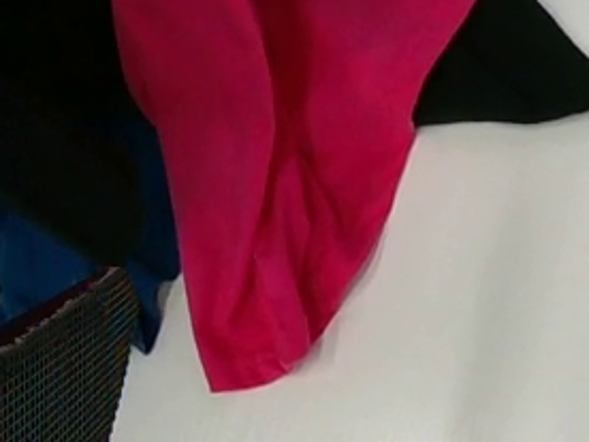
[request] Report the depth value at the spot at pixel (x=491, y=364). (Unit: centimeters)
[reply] 38.2 cm
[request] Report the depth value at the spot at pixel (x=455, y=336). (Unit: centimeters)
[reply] 39.5 cm
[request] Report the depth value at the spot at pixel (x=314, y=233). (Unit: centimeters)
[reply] 42.9 cm
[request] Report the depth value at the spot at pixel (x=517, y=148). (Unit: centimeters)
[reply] 41.1 cm
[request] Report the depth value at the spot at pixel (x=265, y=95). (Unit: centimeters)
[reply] 40.8 cm
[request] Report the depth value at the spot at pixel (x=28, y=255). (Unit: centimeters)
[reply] 51.5 cm
